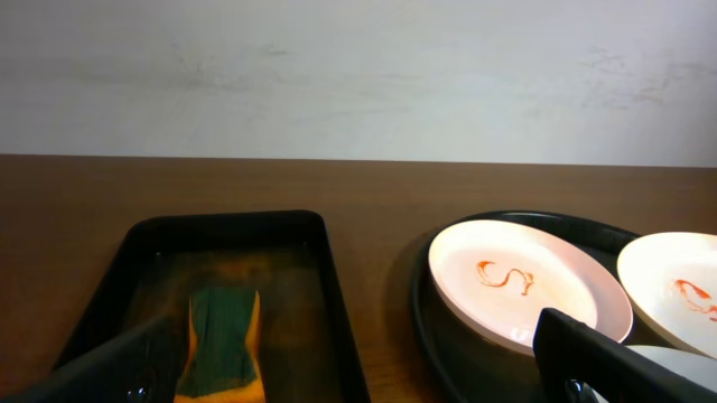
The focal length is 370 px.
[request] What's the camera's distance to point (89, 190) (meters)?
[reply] Depth: 0.482 m.
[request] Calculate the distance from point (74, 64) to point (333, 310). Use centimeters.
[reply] approx 52.3 cm
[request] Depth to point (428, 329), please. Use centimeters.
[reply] The camera is 31.1 cm from point (428, 329).
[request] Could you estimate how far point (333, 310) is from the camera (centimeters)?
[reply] About 31.3 cm.
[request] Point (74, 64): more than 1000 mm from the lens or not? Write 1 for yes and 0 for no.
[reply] 0
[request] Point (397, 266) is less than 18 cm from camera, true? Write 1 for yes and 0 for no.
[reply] 0
